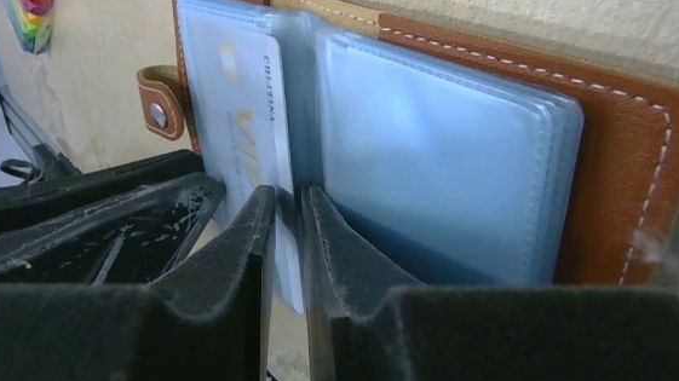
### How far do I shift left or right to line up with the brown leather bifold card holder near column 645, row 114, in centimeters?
Right: 5.2cm.

